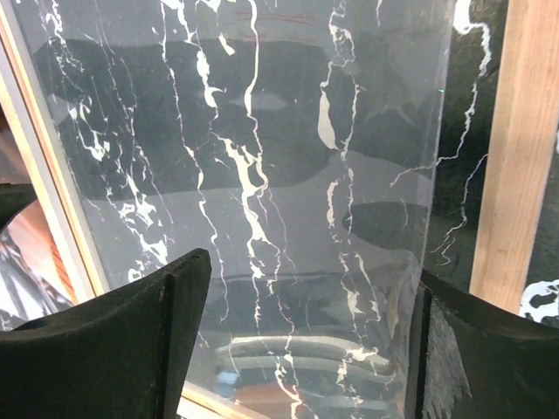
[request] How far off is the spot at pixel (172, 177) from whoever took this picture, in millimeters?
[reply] Roughly 250 mm.
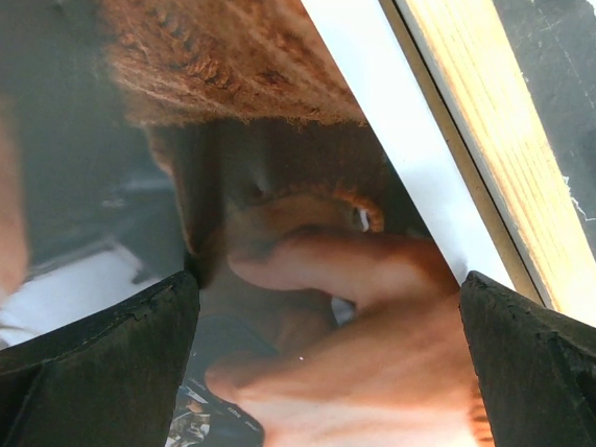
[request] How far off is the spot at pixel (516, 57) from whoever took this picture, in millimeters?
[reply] Roughly 116 mm.
